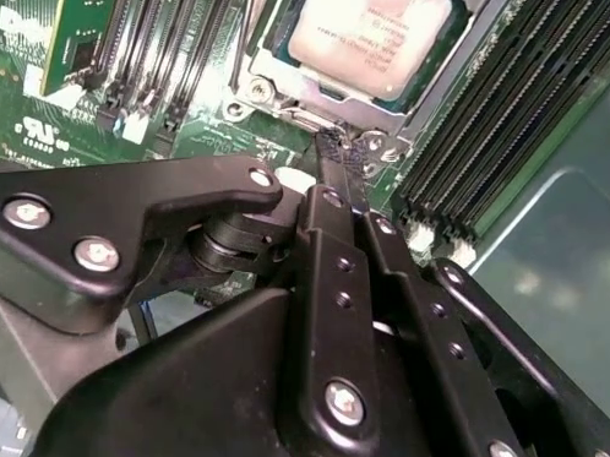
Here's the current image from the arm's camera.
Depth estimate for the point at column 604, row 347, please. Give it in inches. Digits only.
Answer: 5.8
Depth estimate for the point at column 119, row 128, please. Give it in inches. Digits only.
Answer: 6.5
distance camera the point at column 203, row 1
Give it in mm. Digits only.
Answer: 152
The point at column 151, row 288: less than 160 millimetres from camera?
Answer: yes
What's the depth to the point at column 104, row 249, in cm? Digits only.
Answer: 7.1
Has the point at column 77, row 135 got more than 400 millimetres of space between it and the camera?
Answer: no
